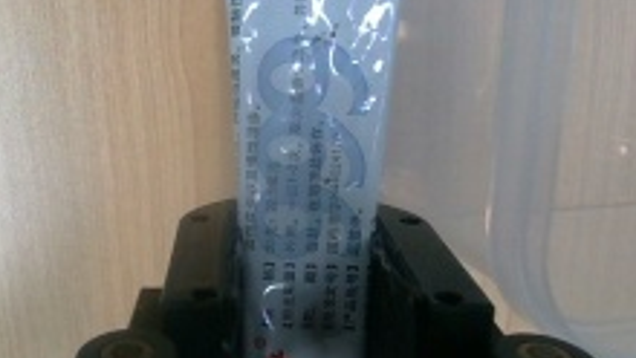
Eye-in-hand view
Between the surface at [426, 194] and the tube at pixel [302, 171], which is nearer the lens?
the tube at pixel [302, 171]
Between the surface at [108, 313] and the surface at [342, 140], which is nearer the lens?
the surface at [342, 140]
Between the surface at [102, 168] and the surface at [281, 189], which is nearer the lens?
the surface at [281, 189]
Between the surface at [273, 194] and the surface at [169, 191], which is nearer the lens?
the surface at [273, 194]
